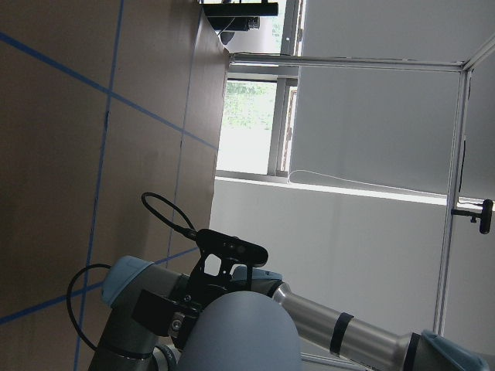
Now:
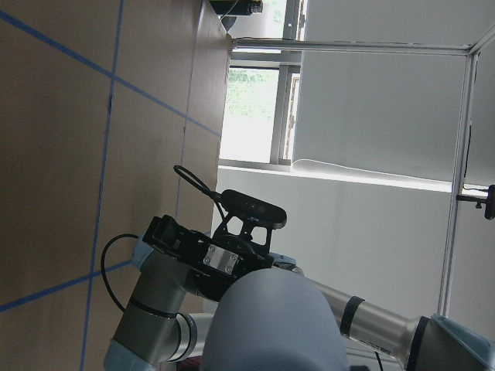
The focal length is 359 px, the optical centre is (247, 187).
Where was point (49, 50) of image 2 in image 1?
[46, 69]
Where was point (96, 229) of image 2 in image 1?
[90, 244]
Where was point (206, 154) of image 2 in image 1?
[202, 167]
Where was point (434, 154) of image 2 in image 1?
[430, 168]
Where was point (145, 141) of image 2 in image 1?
[141, 156]
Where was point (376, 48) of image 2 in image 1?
[371, 64]
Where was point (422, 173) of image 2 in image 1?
[419, 186]
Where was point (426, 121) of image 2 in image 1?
[422, 135]
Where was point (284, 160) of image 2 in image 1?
[281, 171]
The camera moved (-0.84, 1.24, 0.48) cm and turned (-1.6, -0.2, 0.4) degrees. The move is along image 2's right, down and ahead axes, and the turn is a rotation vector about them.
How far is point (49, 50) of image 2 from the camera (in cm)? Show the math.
Same point in image 1: (46, 69)
Lens distortion: small
Without the rotation = (46, 69) rotated by (1.6, 0.2, -0.4) degrees = (45, 59)
Parallax in y = 59 - 50 = 9 px, too small to triangulate
Depth by eye: about 54.6 cm
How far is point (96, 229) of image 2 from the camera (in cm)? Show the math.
Same point in image 1: (90, 244)
Lens distortion: small
Without the rotation = (90, 244) rotated by (1.6, 0.2, -0.4) degrees = (92, 235)
Parallax in y = 235 - 229 = 6 px, too small to triangulate
Depth by eye: about 71.7 cm
